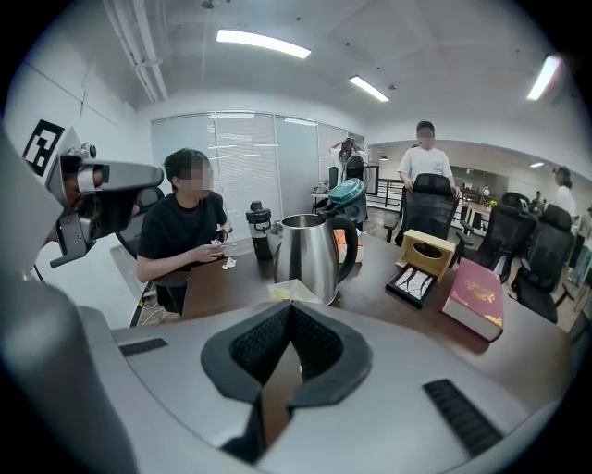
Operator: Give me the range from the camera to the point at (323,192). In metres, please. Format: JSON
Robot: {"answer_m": 2.52}
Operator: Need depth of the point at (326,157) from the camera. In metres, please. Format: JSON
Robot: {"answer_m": 3.20}
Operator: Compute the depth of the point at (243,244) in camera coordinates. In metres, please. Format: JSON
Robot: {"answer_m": 2.51}
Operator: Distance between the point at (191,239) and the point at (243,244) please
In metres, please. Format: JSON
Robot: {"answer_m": 1.93}
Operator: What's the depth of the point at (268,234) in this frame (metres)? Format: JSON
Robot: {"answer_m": 0.27}
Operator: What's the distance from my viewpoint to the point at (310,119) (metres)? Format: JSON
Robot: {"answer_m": 2.65}
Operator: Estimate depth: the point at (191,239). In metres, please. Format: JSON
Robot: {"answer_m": 0.63}
